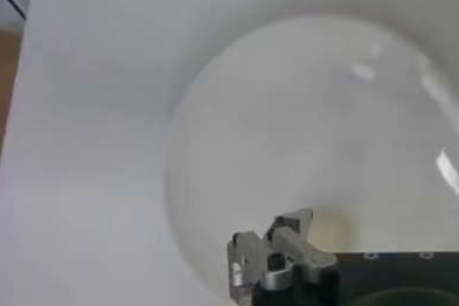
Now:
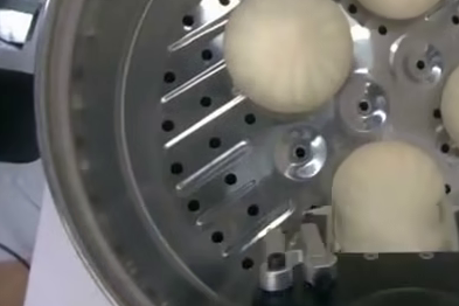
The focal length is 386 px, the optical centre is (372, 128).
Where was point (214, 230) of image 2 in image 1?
out of view
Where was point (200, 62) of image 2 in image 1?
out of view
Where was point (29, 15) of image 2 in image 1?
out of view
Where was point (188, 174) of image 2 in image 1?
out of view
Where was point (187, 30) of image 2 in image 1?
out of view
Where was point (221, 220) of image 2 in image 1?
out of view
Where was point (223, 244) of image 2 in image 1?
out of view
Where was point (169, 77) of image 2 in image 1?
out of view
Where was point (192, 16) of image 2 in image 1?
out of view
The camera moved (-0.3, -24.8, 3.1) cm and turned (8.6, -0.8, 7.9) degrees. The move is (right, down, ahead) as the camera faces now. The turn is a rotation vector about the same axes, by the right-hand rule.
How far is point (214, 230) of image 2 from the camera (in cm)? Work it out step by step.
In image 1: out of view, so can't triangulate
Depth ≈ 22.1 cm
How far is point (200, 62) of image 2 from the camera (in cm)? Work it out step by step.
In image 1: out of view, so can't triangulate
Depth ≈ 22.8 cm
